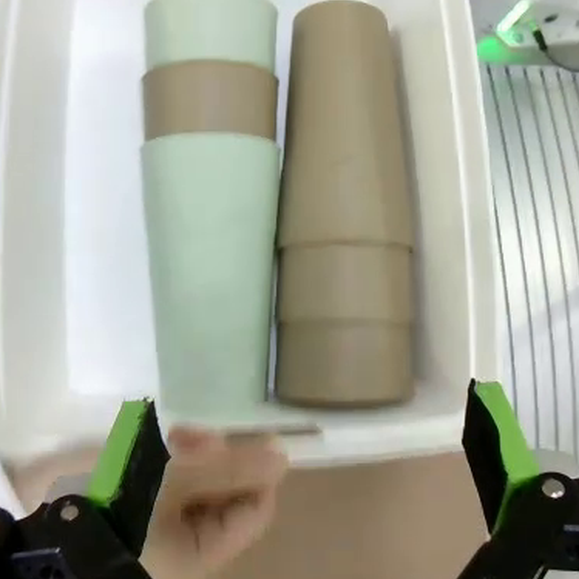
the brown cup @ <335, 366> overall length = 3 inches
the mint green cup @ <195, 23> camera distance = 11 inches
max dimension of the tan-brown cup @ <190, 96> = 3 inches
